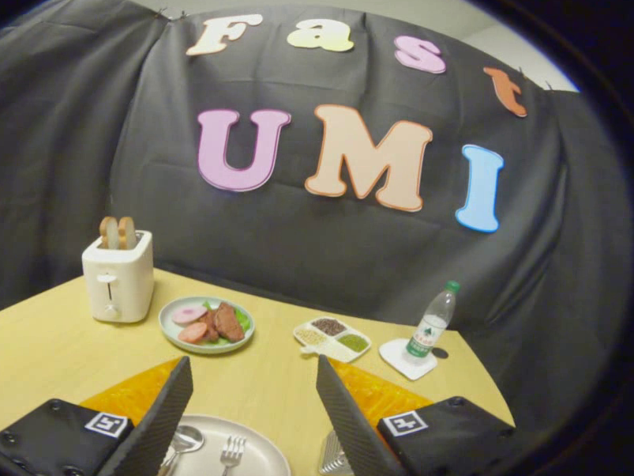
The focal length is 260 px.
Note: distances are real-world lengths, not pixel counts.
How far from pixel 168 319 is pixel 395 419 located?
53.3 centimetres

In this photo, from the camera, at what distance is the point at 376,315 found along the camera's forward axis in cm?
79.1

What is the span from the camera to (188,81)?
672 mm

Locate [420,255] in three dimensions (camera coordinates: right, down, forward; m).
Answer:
(0.320, 0.055, 0.750)

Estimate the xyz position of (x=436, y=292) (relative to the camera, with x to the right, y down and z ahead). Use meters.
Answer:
(0.397, 0.187, 0.765)

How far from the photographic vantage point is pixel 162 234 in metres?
0.770

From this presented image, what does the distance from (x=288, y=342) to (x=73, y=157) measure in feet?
3.218

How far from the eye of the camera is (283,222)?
0.753 m

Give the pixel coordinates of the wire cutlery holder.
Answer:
[335, 457]

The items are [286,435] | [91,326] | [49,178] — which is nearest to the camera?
[286,435]

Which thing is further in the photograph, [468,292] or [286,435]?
[468,292]

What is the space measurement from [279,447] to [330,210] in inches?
25.86

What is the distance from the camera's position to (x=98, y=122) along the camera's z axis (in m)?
0.592

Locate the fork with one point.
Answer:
(224,474)

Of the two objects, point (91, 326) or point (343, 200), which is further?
point (343, 200)

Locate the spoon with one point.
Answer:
(178, 447)

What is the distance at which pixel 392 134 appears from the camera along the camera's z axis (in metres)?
0.694

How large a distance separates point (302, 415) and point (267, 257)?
542mm

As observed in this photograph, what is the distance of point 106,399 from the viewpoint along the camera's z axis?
0.058 meters

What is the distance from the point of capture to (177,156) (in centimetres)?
72.0
